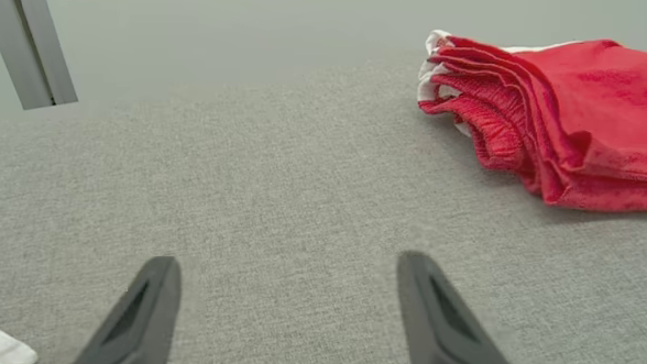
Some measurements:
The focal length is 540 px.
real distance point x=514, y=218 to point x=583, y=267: 4.2 cm
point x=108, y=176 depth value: 32.1 cm
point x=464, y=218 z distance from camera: 28.7 cm
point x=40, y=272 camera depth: 25.0 cm
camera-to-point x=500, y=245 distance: 27.0 cm
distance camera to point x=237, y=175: 32.1 cm
